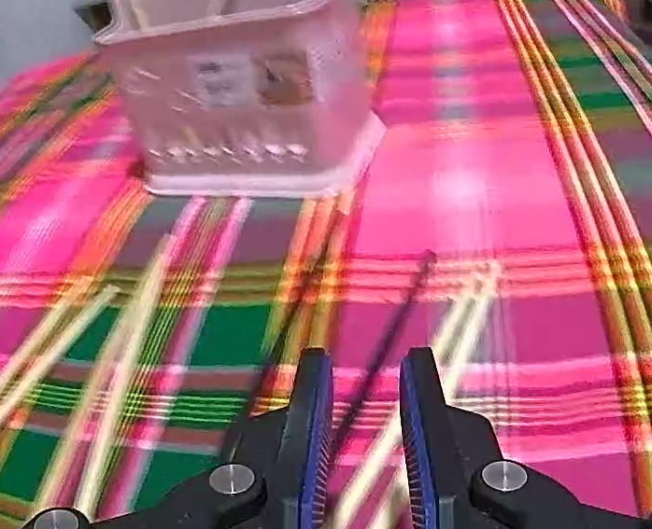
how far away is the dark chopstick at (380, 354) from the camera in this shot
(in meters)
0.227
Which sits further from the lens, the point at (324, 308) or the point at (514, 524)?
point at (324, 308)
From where the camera is, is the point at (417, 58) the more distant one compared to the point at (205, 371)?
yes
